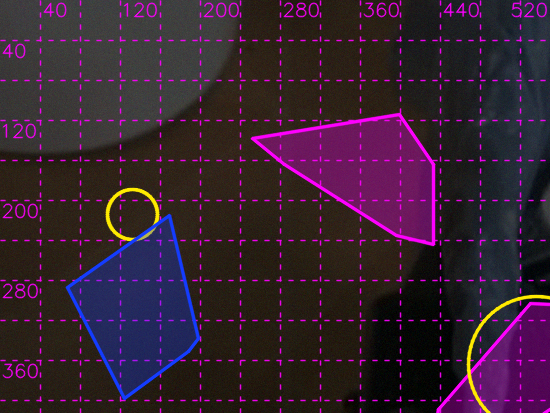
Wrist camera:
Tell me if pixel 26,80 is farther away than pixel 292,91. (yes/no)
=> no
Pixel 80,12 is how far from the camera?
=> 47.9 cm
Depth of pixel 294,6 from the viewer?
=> 66.7 cm
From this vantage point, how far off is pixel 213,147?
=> 57.1 cm
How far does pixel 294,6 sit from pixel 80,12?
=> 24.9 cm
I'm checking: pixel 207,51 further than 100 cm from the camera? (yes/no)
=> no
